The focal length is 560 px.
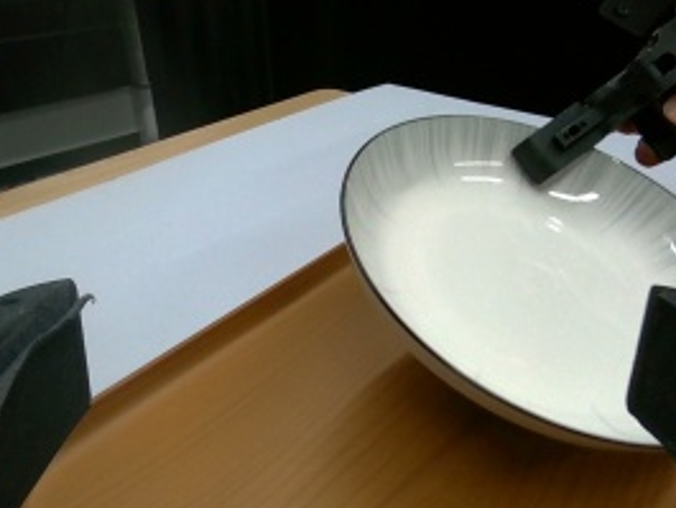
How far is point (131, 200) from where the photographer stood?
428 millimetres

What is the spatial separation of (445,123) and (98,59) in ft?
5.330

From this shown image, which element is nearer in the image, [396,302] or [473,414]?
[396,302]

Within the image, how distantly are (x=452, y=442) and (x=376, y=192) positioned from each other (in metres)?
0.113

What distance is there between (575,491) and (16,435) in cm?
20.8

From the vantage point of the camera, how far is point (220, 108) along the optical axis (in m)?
1.809

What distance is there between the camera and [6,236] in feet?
1.241

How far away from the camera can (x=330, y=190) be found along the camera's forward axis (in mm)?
447

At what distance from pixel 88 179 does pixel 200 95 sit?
1393 millimetres

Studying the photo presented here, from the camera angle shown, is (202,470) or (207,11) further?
(207,11)

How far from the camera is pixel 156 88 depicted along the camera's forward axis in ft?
5.752

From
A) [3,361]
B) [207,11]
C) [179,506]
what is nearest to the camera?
[3,361]

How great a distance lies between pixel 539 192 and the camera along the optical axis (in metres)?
0.297

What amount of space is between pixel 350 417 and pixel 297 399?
0.026m

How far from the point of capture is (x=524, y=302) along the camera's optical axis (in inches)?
9.77

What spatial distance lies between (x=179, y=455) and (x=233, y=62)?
167.6 cm

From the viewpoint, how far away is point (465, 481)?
21.5 cm

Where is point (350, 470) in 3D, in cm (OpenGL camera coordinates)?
(0.5, -8.6, -21.7)

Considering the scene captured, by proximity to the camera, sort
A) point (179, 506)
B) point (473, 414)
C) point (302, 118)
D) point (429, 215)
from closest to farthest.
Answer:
point (179, 506)
point (473, 414)
point (429, 215)
point (302, 118)

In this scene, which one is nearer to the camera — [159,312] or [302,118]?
[159,312]

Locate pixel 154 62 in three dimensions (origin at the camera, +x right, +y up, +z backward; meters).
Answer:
(-0.573, 0.595, -1.705)

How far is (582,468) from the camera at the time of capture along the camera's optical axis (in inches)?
8.75

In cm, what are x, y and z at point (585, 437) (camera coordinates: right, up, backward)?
(7.6, -5.7, -17.4)
